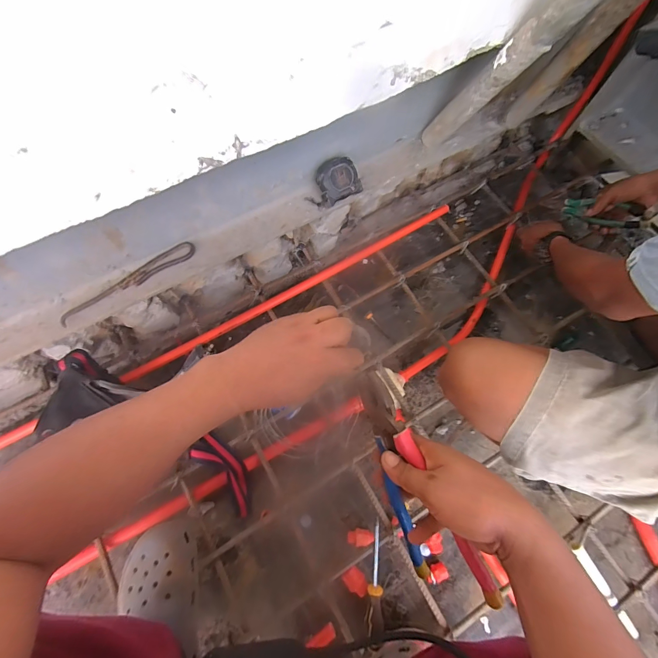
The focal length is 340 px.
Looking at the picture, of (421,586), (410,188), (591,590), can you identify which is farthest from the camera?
(410,188)

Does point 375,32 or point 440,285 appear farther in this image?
point 440,285

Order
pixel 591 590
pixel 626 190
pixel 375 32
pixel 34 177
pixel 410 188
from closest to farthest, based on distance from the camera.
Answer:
1. pixel 591 590
2. pixel 34 177
3. pixel 375 32
4. pixel 626 190
5. pixel 410 188

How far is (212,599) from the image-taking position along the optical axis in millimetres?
646

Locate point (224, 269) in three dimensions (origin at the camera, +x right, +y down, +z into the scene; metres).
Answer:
(-0.242, -0.138, 0.778)

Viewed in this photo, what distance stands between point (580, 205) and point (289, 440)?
87.3 cm

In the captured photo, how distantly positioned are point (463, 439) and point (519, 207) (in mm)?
676

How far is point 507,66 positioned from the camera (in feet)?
1.73

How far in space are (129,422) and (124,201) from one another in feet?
0.92

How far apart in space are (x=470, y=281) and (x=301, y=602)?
0.81 meters

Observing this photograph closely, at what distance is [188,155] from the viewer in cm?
41.3

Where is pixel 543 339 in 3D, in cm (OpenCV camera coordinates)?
(49.8, 2.5, 78.3)

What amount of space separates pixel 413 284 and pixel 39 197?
2.430 ft

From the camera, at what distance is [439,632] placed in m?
0.59

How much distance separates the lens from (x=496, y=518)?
0.28 meters

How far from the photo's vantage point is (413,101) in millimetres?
706

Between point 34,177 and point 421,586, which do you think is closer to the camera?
point 34,177

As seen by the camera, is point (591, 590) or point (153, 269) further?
point (153, 269)

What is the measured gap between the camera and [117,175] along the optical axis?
38.2 centimetres

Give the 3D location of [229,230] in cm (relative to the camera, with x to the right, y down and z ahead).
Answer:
(-20.9, -20.7, 70.3)

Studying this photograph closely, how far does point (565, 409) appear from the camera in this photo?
1.463ft

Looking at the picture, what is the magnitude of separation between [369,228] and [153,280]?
0.57 meters

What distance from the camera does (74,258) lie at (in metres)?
0.58
